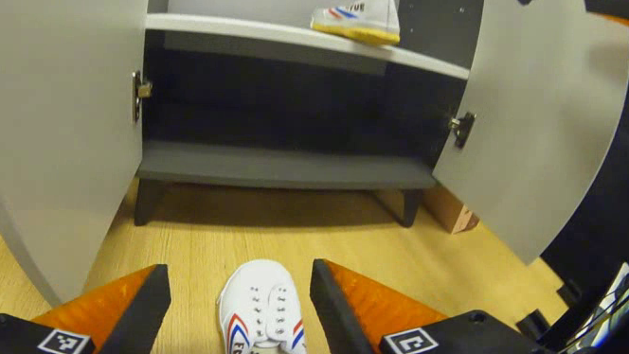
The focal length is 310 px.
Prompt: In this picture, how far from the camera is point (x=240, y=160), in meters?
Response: 0.416 meters

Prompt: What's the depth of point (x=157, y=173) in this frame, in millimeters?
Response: 345 millimeters

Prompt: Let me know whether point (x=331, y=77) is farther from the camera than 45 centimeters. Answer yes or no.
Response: yes

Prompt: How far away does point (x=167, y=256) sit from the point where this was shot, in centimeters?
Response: 37.1 centimeters

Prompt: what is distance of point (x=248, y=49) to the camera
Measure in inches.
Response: 20.3 inches

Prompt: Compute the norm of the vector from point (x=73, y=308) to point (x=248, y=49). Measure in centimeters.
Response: 55.2 centimeters

